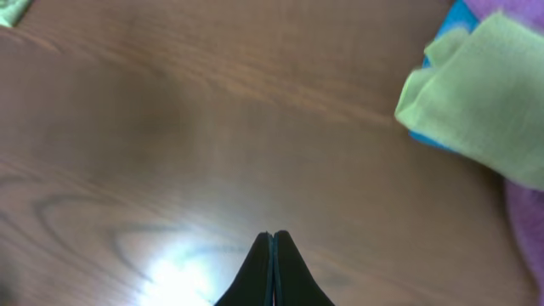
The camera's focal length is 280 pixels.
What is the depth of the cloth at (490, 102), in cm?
27.0
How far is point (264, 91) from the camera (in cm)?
36.2
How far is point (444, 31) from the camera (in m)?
0.33
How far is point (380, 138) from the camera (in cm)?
33.5
